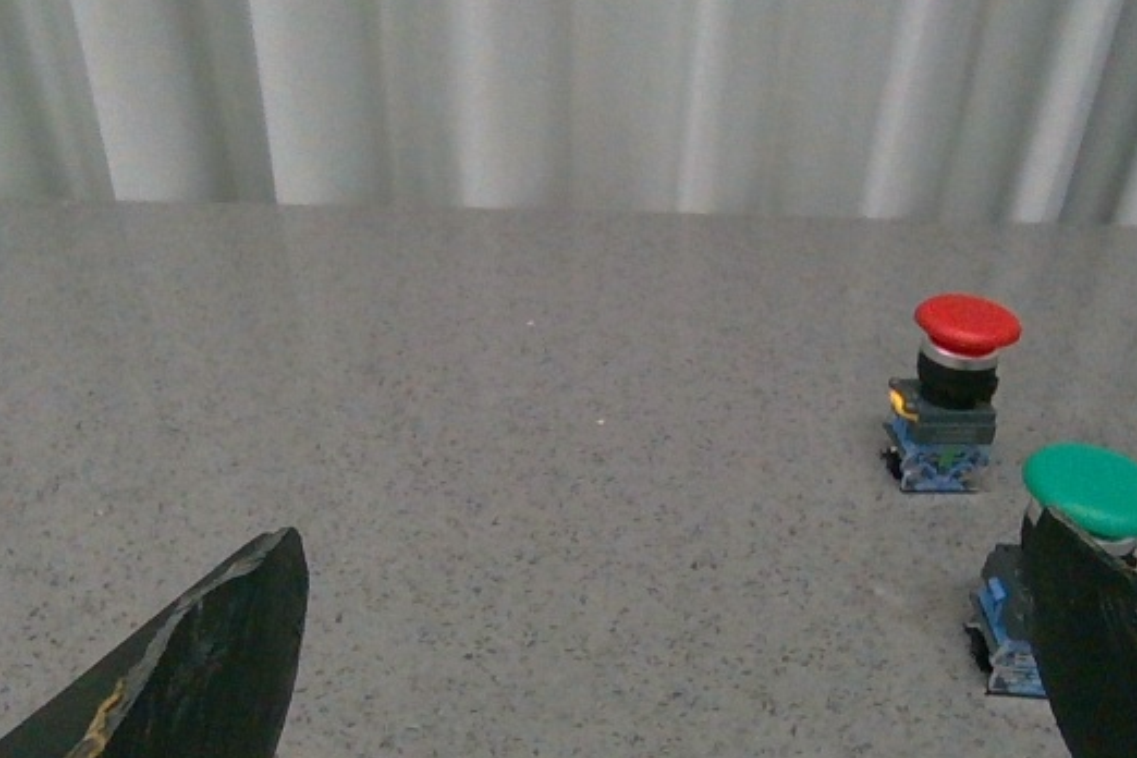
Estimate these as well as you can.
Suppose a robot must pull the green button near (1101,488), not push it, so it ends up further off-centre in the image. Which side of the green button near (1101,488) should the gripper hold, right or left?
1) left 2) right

2

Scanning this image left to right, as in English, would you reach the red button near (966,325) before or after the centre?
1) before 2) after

2

